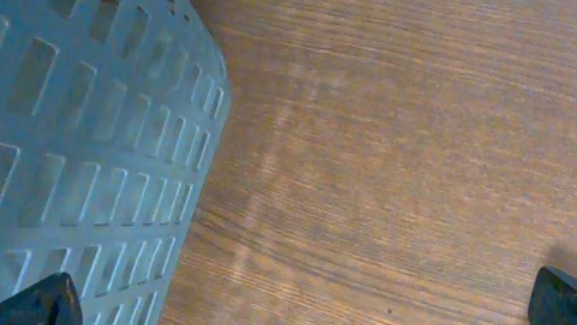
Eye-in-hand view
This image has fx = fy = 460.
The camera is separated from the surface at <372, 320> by 0.317 m.
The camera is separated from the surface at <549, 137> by 0.305 m.
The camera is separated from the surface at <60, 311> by 0.092 m.
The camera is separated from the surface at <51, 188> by 0.179 m.
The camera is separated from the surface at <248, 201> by 0.354 m.
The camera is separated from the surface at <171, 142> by 0.268 m.
